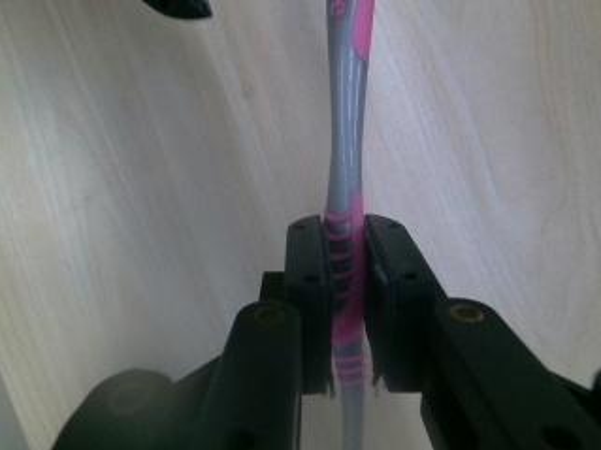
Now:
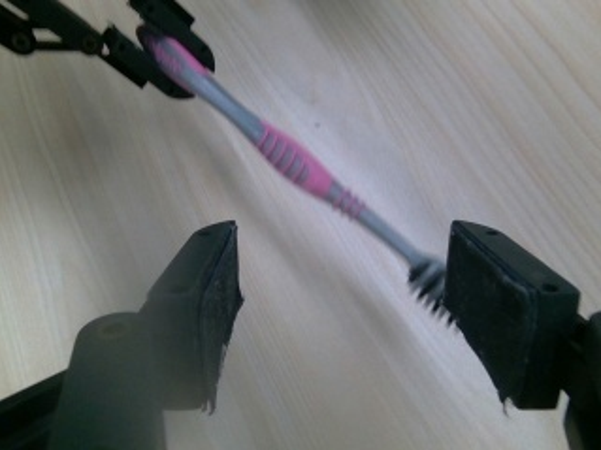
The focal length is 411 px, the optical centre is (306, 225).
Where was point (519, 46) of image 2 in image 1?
out of view
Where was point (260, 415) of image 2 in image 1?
hidden
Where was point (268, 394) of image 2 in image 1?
hidden
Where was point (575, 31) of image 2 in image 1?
out of view
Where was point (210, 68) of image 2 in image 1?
moved
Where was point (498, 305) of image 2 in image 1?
on the gripper
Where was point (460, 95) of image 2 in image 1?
out of view
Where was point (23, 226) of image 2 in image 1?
out of view
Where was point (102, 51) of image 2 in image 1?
moved
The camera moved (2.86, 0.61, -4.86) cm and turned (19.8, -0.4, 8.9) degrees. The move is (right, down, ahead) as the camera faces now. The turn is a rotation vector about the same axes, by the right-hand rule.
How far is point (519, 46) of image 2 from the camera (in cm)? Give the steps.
Same point in image 1: out of view, so can't triangulate
Estimated depth ≈ 23.4 cm
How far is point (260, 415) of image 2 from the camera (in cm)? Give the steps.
Same point in image 1: hidden, so can't triangulate
Estimated depth ≈ 19.8 cm
